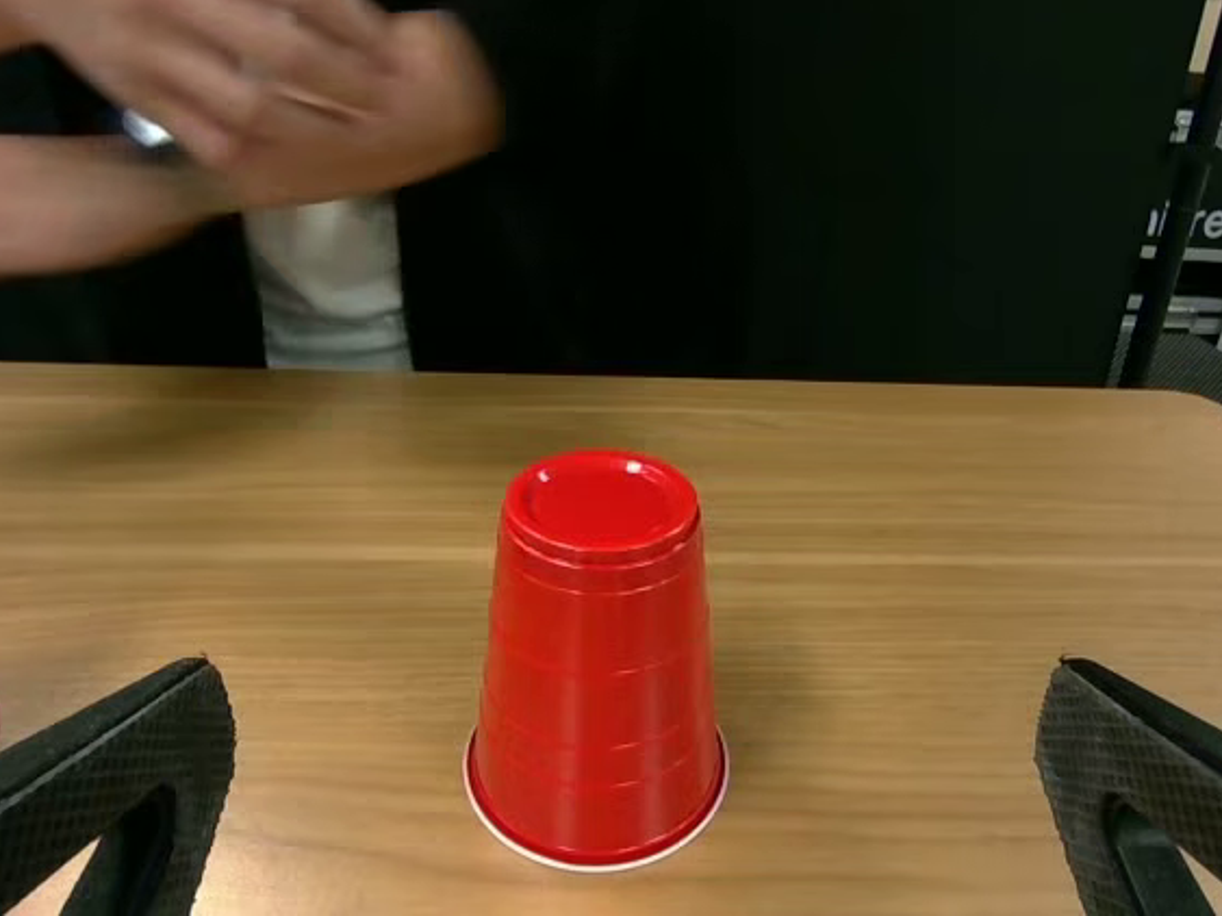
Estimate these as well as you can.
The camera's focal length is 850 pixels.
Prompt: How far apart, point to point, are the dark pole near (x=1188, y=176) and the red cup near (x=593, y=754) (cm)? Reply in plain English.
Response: The vector from the dark pole near (x=1188, y=176) to the red cup near (x=593, y=754) has a length of 105.7cm.

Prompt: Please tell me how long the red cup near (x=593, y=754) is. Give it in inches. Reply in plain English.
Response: The length of the red cup near (x=593, y=754) is about 5.4in.

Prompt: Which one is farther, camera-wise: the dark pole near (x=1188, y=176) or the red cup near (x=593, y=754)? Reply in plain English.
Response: Between the dark pole near (x=1188, y=176) and the red cup near (x=593, y=754), the more distant from the lens is the dark pole.

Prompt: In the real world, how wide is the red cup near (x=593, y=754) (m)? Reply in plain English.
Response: In reality, the red cup near (x=593, y=754) is 0.073m wide.

